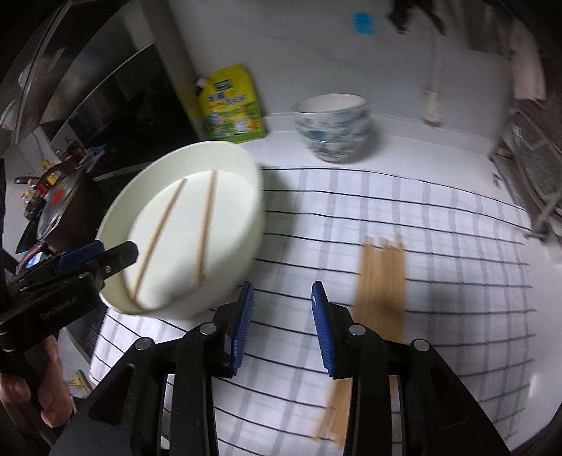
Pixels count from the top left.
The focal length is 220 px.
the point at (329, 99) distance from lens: 319 mm
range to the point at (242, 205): 302 mm
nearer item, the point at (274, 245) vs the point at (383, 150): The point at (274, 245)
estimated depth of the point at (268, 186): 338 mm
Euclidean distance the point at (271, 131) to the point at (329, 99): 163 mm
